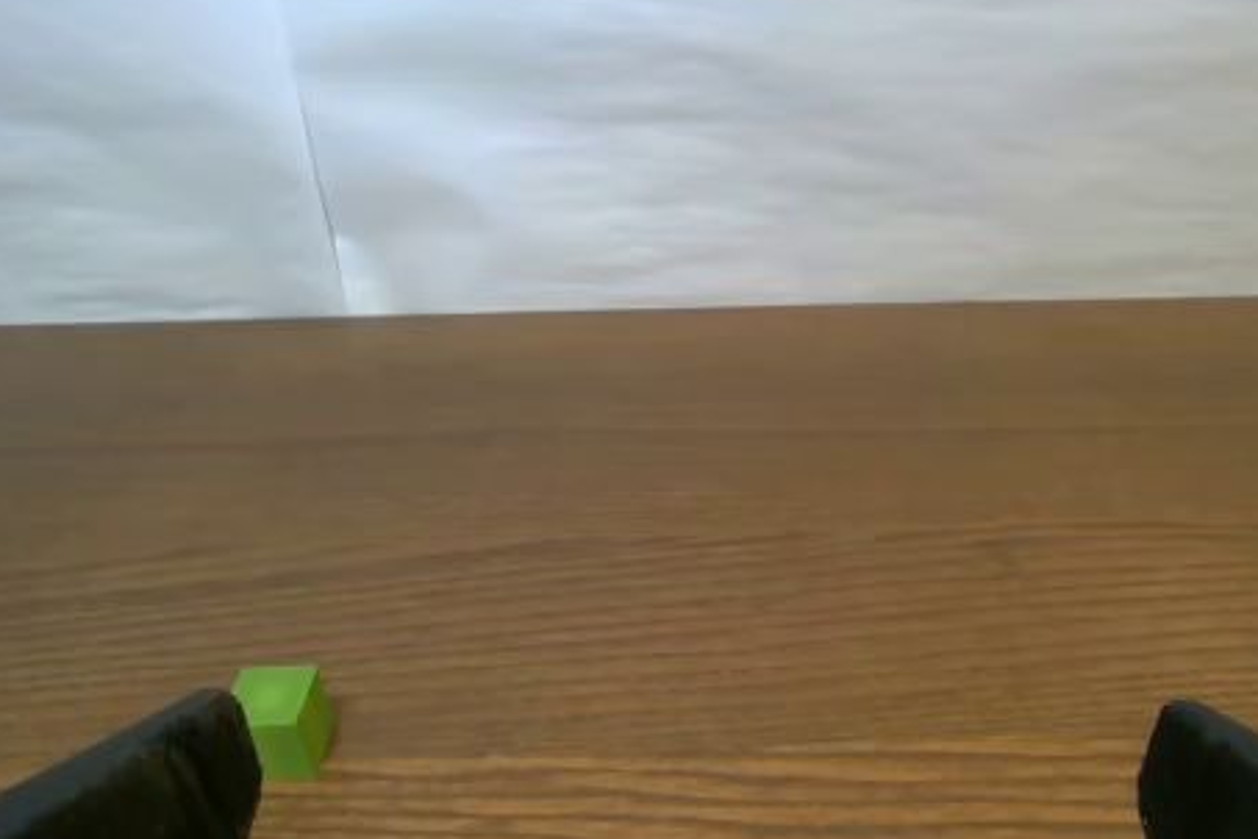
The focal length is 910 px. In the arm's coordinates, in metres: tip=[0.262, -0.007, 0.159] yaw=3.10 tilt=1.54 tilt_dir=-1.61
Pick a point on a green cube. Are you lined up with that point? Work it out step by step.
Green cube: at (284, 720)
Spot straight below the gripper: below the image
Error right in the image ≈ -0.139 m
Error up in the image ≈ 0.138 m
Image right, in the arm's axes = (cos(yaw), sin(yaw)) = (cos(3.10), sin(3.10)) = (-0.999, 0.042)
Image up, in the arm's axes = (-sin(yaw), cos(yaw)) = (-0.042, -0.999)
Move = error right × image right + error up × image up = -0.139 × (-0.999, 0.042) + 0.138 × (-0.042, -0.999) = (0.133, -0.144) m
New position = tip + move = (0.262, -0.007) + (0.133, -0.144) = (0.395, -0.151) m
Length of the move = √(0.133² + (-0.144)²) = 0.196 m
Lined up (within 0.02 m)? 0.196 ≥ 0.02, so no
